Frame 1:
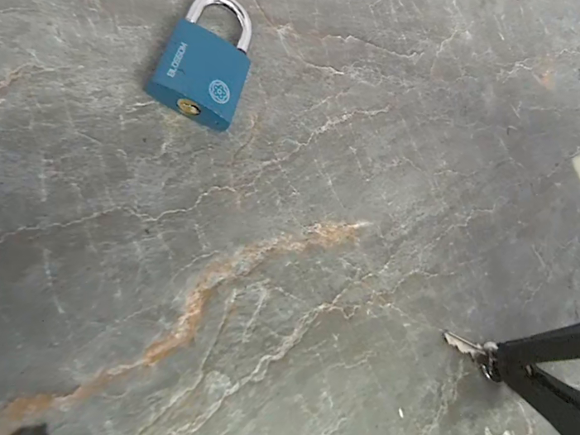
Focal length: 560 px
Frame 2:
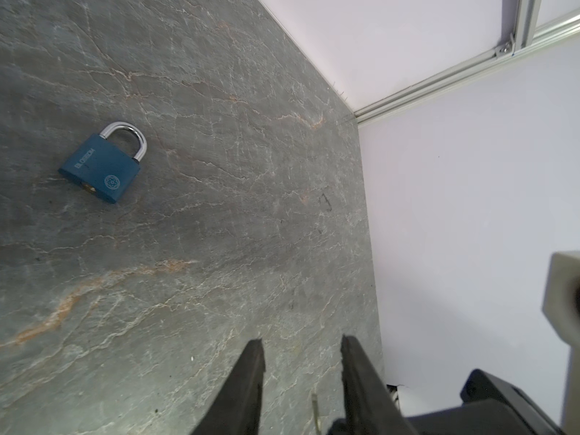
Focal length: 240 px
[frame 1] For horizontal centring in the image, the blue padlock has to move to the right.
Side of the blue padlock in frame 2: left.
